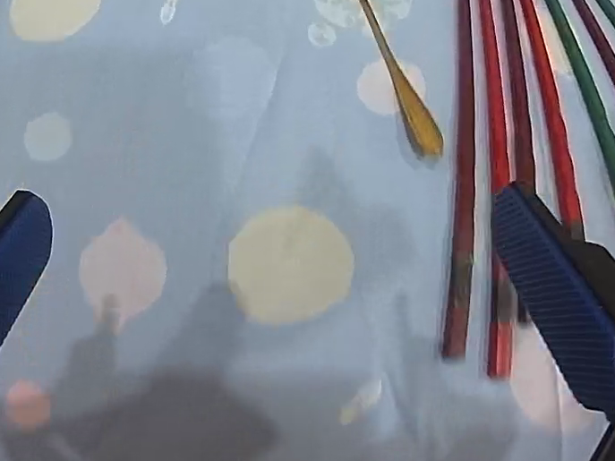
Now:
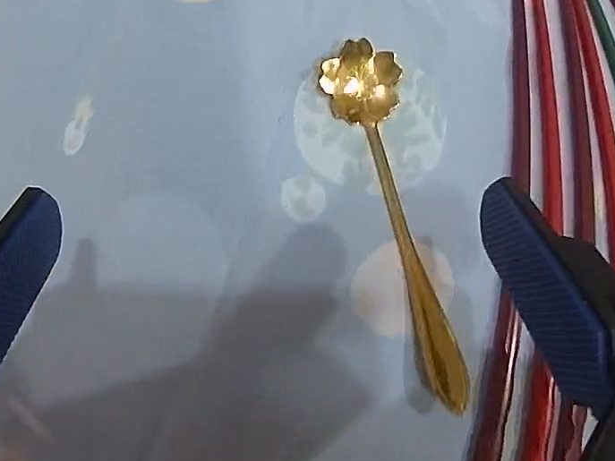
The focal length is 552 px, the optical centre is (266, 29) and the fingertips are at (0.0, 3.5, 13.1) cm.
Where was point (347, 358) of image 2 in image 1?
[356, 155]
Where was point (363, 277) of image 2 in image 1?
[363, 80]
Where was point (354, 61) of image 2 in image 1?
out of view
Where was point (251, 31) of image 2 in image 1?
out of view
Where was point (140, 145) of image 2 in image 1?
[213, 13]
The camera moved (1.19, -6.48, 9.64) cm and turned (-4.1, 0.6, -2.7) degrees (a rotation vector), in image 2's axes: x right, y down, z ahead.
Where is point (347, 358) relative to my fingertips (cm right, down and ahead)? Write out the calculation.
Match in image 1: (356, 155)
Lens distortion: too large to triangulate
Depth by eye ≈ 13.3 cm
Right of the camera ≈ 2.3 cm
Down from the camera ≈ 9.2 cm
Offset = (right, down, depth) - fingertips = (2.3, 9.2, 13.3) - (0.0, 3.5, 13.1) = (2.3, 5.7, 0.2) cm
Between the fingers? no
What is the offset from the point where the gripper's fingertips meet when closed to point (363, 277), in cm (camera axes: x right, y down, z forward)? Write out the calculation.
Match in image 1: (363, 80)
Lens distortion: too large to triangulate
Depth by eye ≈ 14.6 cm
Right of the camera ≈ 2.8 cm
Down from the camera ≈ 7.2 cm
Offset = (right, down, depth) - fingertips = (2.8, 7.2, 14.6) - (0.0, 3.5, 13.1) = (2.8, 3.7, 1.5) cm
Between the fingers? no
